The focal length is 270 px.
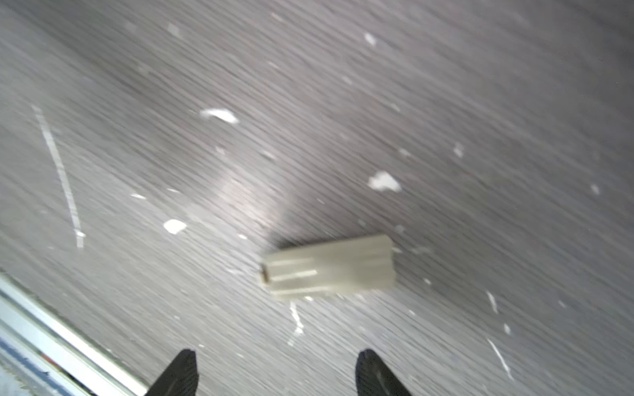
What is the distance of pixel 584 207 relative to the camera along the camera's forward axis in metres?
0.110

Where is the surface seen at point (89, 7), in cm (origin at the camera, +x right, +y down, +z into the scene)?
(-10.3, -8.1, 11.1)

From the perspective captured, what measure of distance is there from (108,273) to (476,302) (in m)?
0.196

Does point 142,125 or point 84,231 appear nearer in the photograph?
point 142,125

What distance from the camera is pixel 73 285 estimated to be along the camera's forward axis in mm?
155

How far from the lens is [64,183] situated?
136mm

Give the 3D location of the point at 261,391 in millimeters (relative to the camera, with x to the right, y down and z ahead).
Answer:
(-33, 108, 152)

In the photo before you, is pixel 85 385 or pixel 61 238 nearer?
pixel 61 238

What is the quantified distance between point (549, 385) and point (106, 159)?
230 millimetres

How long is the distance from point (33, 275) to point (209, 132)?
6.77 inches

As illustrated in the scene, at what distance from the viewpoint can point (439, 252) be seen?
0.120 m

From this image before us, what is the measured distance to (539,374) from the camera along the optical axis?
128mm

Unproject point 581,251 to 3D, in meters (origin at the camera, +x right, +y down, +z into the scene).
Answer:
(0.095, 0.019, 0.113)

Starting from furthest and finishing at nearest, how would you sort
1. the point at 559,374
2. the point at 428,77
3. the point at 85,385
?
the point at 85,385
the point at 559,374
the point at 428,77

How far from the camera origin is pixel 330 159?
0.115 meters

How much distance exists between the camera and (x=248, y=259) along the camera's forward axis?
13.2cm

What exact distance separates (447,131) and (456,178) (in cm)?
1.7

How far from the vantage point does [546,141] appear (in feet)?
0.347

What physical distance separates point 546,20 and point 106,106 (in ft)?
0.579

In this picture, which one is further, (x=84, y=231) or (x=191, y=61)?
(x=84, y=231)

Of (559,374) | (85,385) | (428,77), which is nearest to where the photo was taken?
(428,77)

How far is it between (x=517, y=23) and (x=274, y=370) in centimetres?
17.5

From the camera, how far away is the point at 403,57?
0.104m
